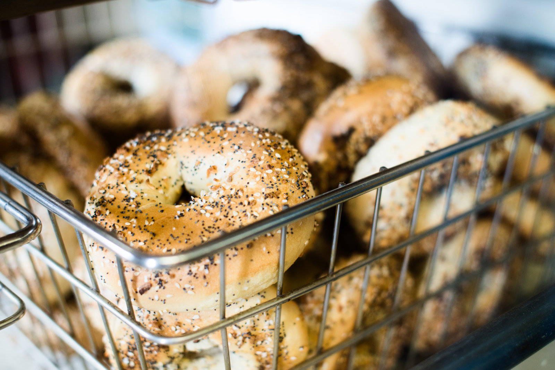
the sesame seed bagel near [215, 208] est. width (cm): 10.7
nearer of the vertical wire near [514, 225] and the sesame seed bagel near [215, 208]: sesame seed bagel
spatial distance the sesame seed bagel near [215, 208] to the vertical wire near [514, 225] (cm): 21.4
